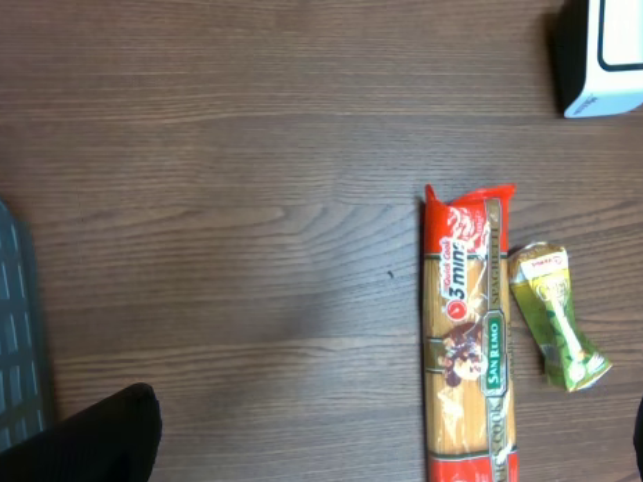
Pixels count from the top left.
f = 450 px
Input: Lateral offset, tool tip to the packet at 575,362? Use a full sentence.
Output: Laterally, the packet at 575,362 lies away from the gripper tips by 166 millimeters right.
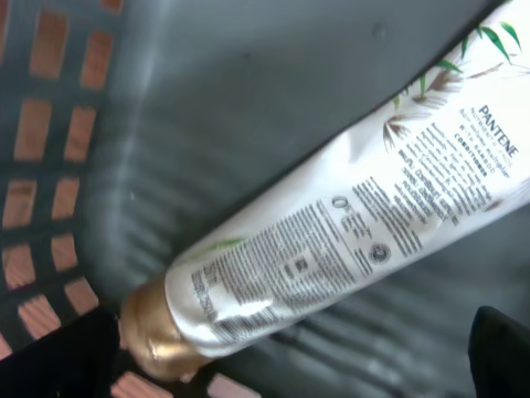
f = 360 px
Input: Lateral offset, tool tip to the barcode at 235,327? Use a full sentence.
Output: Laterally, the barcode at 235,327 lies away from the gripper tips by 21 millimeters left.
